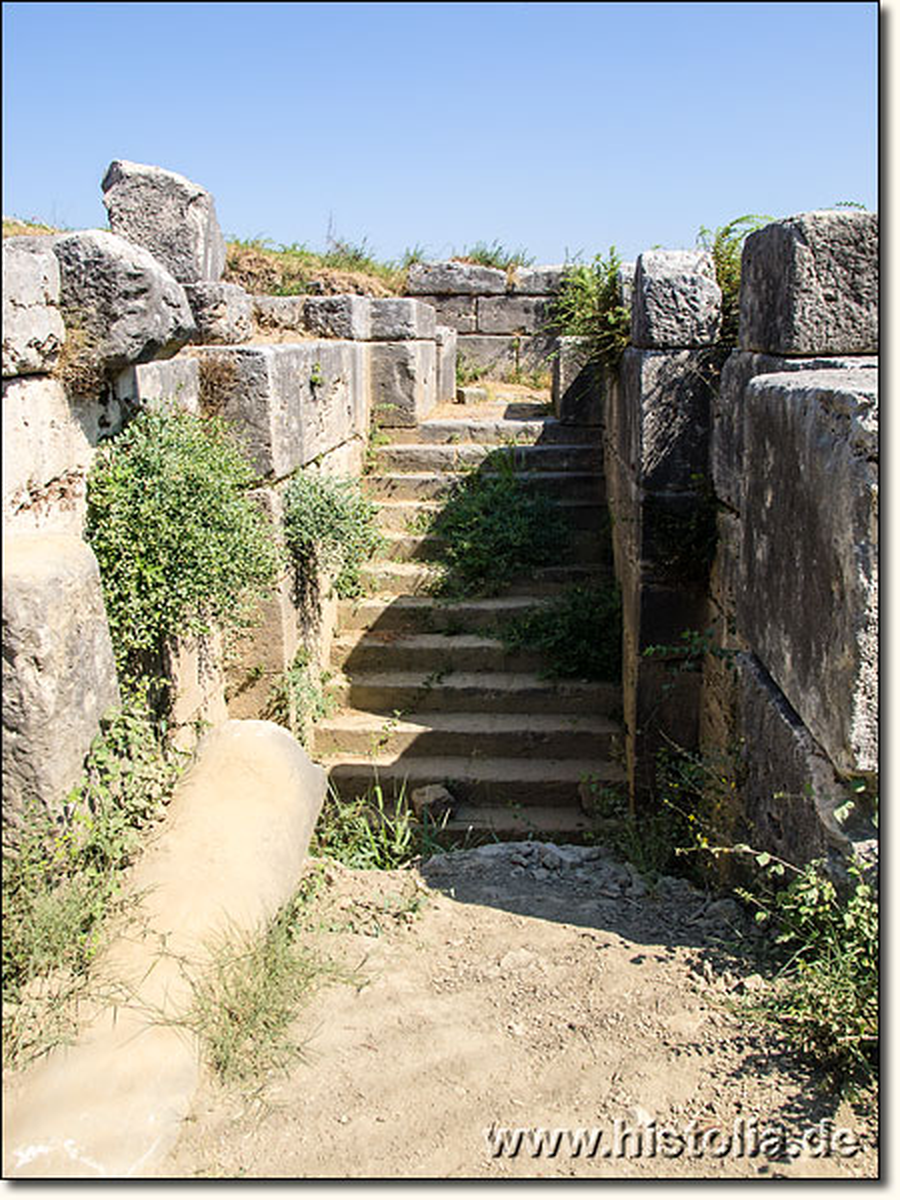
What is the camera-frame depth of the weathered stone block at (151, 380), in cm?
469.9
